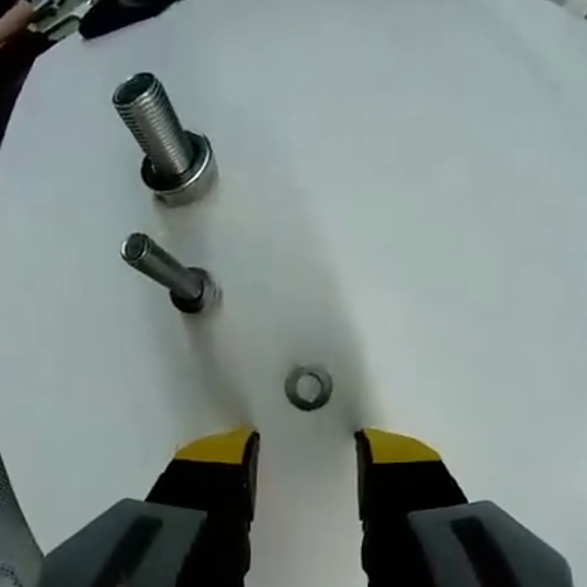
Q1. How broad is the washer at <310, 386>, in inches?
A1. roughly 0.8 inches

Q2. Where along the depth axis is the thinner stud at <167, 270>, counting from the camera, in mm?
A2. Somewhere near 91 millimetres.

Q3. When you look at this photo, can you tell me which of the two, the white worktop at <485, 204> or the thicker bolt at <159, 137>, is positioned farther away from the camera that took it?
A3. The white worktop is deeper.

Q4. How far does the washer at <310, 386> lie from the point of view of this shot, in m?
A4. Maybe 0.130 metres.

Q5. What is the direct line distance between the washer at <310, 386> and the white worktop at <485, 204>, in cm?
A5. approx 13.3 centimetres

